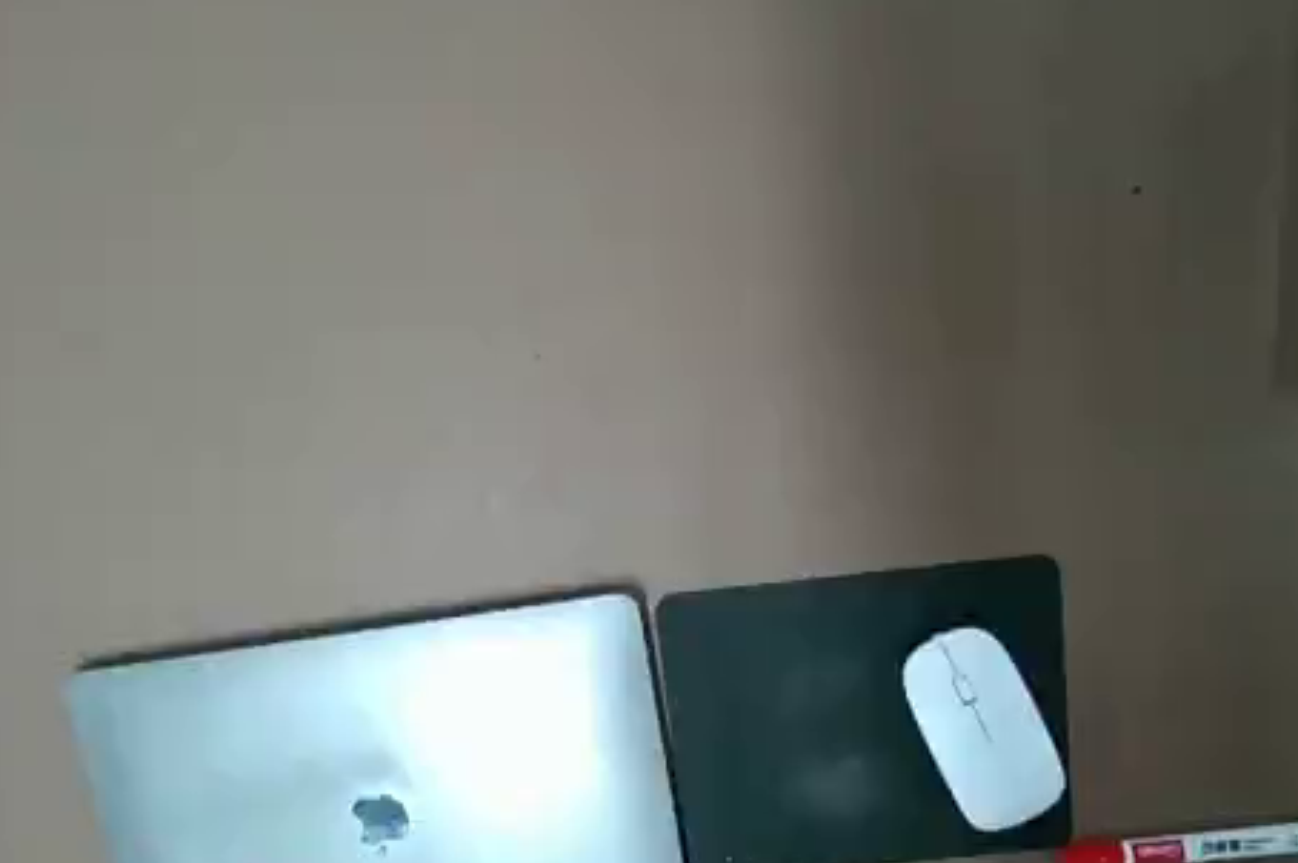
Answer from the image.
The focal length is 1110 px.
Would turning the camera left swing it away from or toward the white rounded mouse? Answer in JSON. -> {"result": "away from"}
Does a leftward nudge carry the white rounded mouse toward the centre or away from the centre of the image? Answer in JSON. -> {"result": "toward the centre"}
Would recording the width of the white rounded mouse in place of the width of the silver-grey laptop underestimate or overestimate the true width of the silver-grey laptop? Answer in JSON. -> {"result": "underestimate"}
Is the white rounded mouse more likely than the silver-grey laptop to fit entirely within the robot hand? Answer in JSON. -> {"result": "yes"}
